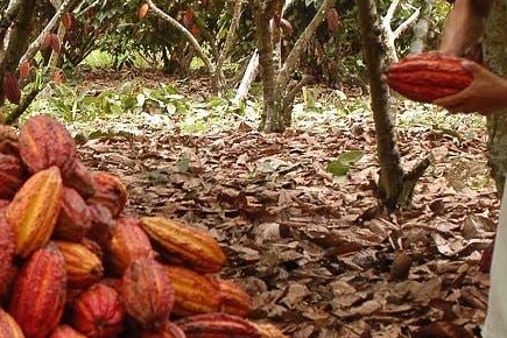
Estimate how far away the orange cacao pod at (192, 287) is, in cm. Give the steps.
Endpoints: (169, 280), (219, 280)
Real size ≈ 9.0 cm
Apparent size = 219 - 169 = 50 px
Focal length ≈ 1200 px
Depth = focal length * real size / apparent size = 1200 * 9.0 / 50 = 216.0 cm
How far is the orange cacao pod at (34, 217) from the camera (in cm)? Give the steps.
Endpoints: (52, 167), (22, 258)
Real size ≈ 16.0 cm
Apparent size = sqrt((52 - 22)^2 + (258 - 167)^2) = 96 px
Depth = focal length * real size / apparent size = 1200 * 16.0 / 96 = 200.0 cm
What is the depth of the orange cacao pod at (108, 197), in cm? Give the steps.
Endpoints: (114, 175), (114, 217)
Real size ≈ 8.2 cm
Apparent size = 217 - 175 = 42 px
Depth = focal length * real size / apparent size = 1200 * 8.2 / 42 = 234.3 cm
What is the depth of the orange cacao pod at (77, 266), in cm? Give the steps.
Endpoints: (64, 241), (82, 289)
Real size ≈ 8.6 cm
Apparent size = sqrt((82 - 64)^2 + (289 - 241)^2) = 51 px
Depth = focal length * real size / apparent size = 1200 * 8.6 / 51 = 202.4 cm
